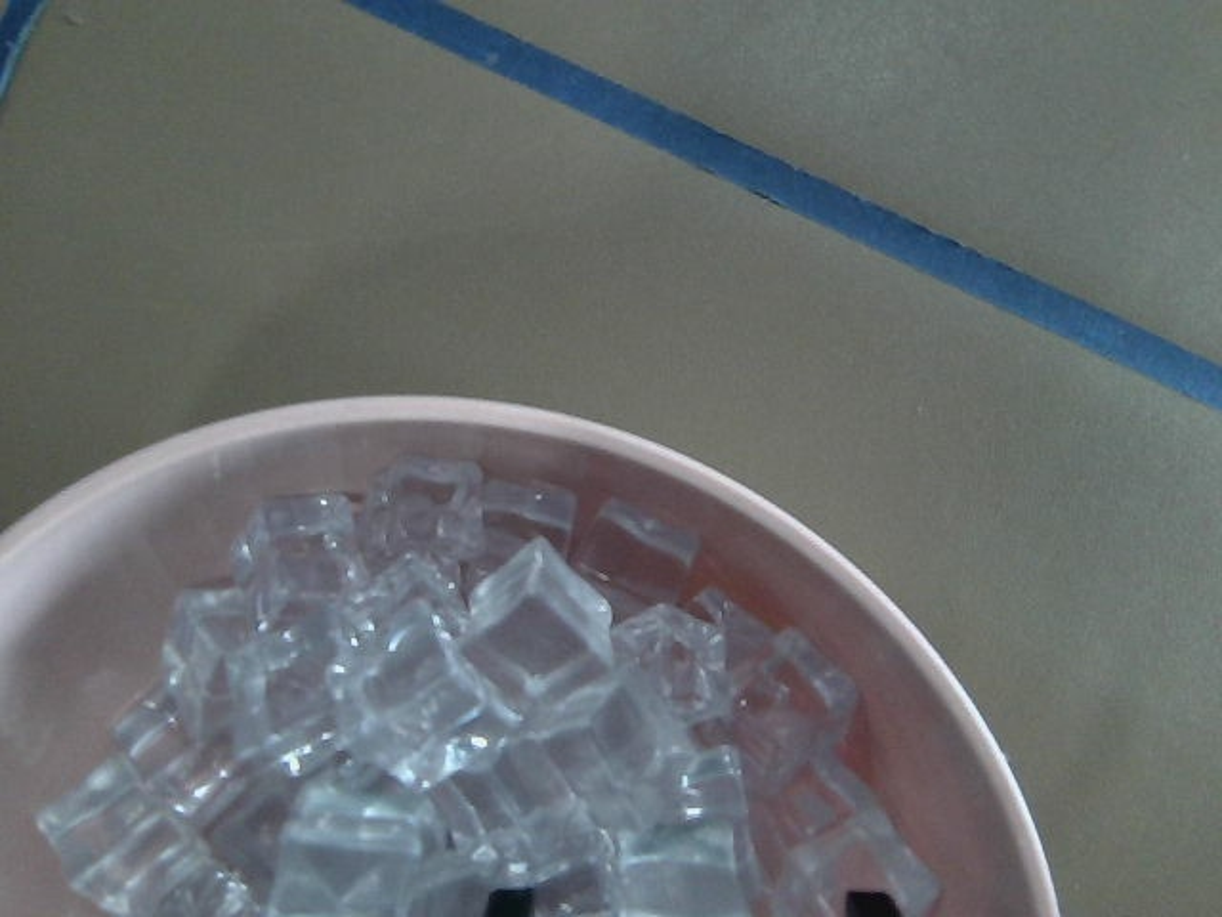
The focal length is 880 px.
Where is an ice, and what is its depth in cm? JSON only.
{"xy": [634, 554], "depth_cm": 18.6}
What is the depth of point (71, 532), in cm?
13.9
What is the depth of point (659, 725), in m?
0.159
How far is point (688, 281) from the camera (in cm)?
22.4
